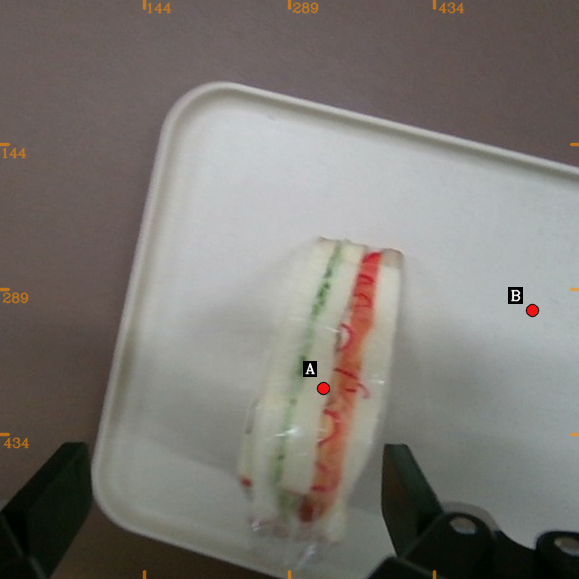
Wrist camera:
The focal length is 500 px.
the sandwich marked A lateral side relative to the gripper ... right
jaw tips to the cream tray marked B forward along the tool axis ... 4.2 inches
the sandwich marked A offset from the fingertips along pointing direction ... 1.8 inches
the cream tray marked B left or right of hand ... right
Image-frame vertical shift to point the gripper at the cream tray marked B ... up
